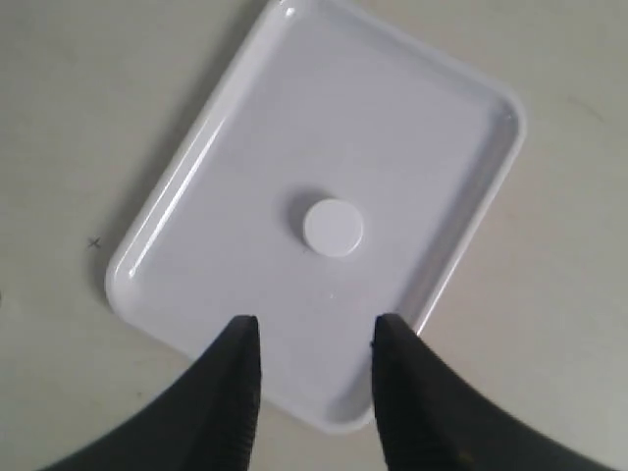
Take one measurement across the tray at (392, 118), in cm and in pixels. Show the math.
Real size: about 21.1 cm
Edges: (175, 125), (447, 280)
Size in the image = sqrt((447 - 175)^2 + (280 - 125)^2) = 313 px
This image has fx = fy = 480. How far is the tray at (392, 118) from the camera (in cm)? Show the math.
Depth = focal length * real size / size in the image = 480 * 21.1 / 313 = 32.4 cm
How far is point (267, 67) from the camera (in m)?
0.337
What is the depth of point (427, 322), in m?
0.323
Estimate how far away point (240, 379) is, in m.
0.093
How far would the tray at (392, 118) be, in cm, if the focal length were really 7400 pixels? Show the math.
Depth = focal length * real size / size in the image = 7400 * 21.1 / 313 = 498.8 cm
